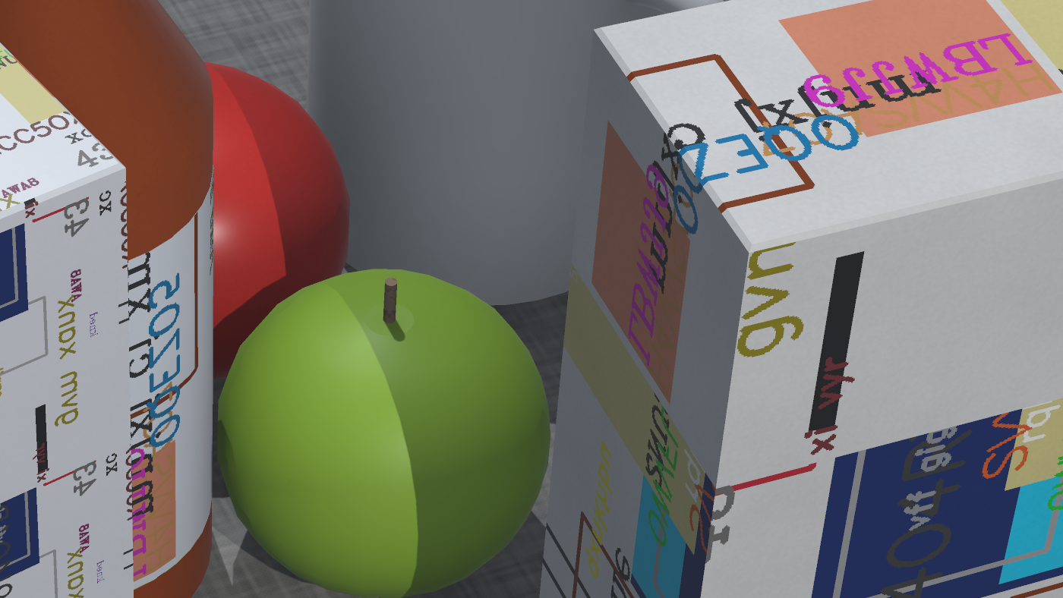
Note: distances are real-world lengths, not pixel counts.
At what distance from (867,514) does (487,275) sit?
0.811 ft

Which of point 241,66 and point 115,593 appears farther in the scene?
point 241,66

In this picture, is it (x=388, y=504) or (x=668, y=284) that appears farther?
(x=388, y=504)

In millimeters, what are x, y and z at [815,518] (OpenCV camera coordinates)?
(46, 35, 555)

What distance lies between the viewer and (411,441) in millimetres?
688

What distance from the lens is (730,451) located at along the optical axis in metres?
0.535

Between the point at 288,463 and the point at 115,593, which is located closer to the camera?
the point at 115,593

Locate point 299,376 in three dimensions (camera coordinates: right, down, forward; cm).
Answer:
(-4.7, 1.6, 69.4)

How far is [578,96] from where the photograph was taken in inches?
30.19

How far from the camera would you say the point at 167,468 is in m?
0.692

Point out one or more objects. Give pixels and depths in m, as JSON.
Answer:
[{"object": "mug", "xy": [462, 131], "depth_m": 0.767}]

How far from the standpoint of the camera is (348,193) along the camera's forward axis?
795 millimetres

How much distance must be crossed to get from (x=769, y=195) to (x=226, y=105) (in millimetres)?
252

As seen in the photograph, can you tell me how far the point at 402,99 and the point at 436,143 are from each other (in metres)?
0.013

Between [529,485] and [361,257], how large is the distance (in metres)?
0.114

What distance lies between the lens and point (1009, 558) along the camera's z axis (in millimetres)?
584

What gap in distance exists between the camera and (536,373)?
2.350 ft

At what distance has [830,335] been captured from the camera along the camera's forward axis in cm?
52.7
